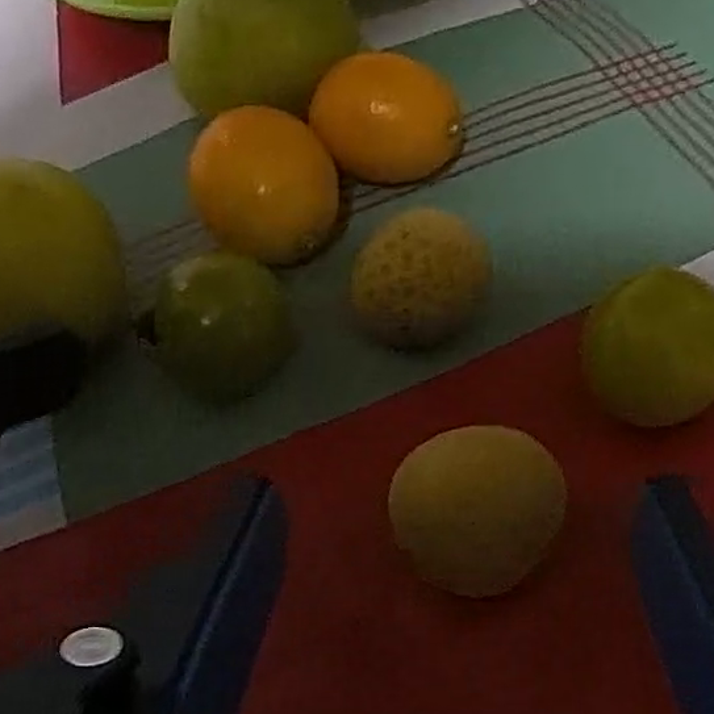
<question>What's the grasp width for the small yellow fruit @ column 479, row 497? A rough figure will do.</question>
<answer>Maybe 0.03 meters.</answer>
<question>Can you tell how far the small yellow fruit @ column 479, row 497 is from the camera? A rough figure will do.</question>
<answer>0.12 meters from the camera.</answer>
